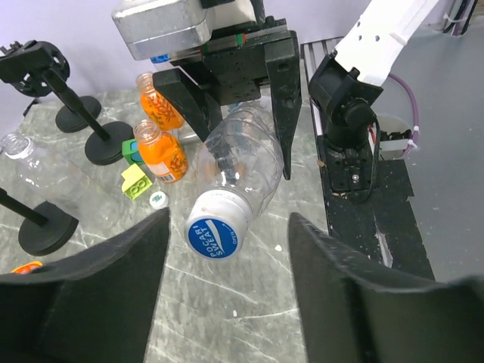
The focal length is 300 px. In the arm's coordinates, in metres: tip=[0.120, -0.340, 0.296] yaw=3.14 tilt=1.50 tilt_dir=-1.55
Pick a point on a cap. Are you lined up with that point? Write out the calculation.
Cap: pixel (219, 219)
Where the gripper would land, going straight down: (229, 218)
Gap right in the picture ≈ -0.001 m
Gap up in the picture ≈ -0.007 m
Picture right, in the arm's axes = (cos(yaw), sin(yaw)) = (cos(3.14), sin(3.14)) = (-1.000, 0.002)
Picture up, in the arm's axes = (-sin(yaw), cos(yaw)) = (-0.002, -1.000)
Move = gap right × picture right + gap up × picture up = -0.001 × (-1.000, 0.002) + (-0.007) × (-0.002, -1.000) = (0.001, 0.007) m
New position = tip + move = (0.120, -0.340) + (0.001, 0.007) = (0.121, -0.333) m
Length of the move = √(0.001² + 0.007²) = 0.007 m
Lined up (within 0.02 m)? 0.007 < 0.02, so yes
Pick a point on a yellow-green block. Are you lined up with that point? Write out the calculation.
Yellow-green block: pixel (137, 183)
Where the gripper would land, going straight down: (229, 218)
Gap right in the picture ≈ -0.239 m
Gap up in the picture ≈ 0.225 m
Picture right, in the arm's axes = (cos(yaw), sin(yaw)) = (cos(3.14), sin(3.14)) = (-1.000, 0.002)
Picture up, in the arm's axes = (-sin(yaw), cos(yaw)) = (-0.002, -1.000)
Move = gap right × picture right + gap up × picture up = -0.239 × (-1.000, 0.002) + 0.225 × (-0.002, -1.000) = (0.239, -0.225) m
New position = tip + move = (0.120, -0.340) + (0.239, -0.225) = (0.359, -0.565) m
Length of the move = √(0.239² + (-0.225)²) = 0.328 m
Lined up (within 0.02 m)? 0.328 ≥ 0.02, so no
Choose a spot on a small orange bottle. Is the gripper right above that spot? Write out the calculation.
Small orange bottle: pixel (162, 153)
Where the gripper would land, going straight down: (229, 218)
Gap right in the picture ≈ -0.172 m
Gap up in the picture ≈ 0.241 m
Picture right, in the arm's axes = (cos(yaw), sin(yaw)) = (cos(3.14), sin(3.14)) = (-1.000, 0.002)
Picture up, in the arm's axes = (-sin(yaw), cos(yaw)) = (-0.002, -1.000)
Move = gap right × picture right + gap up × picture up = -0.172 × (-1.000, 0.002) + 0.241 × (-0.002, -1.000) = (0.172, -0.241) m
New position = tip + move = (0.120, -0.340) + (0.172, -0.241) = (0.292, -0.581) m
Length of the move = √(0.172² + (-0.241)²) = 0.296 m
Lined up (within 0.02 m)? 0.296 ≥ 0.02, so no
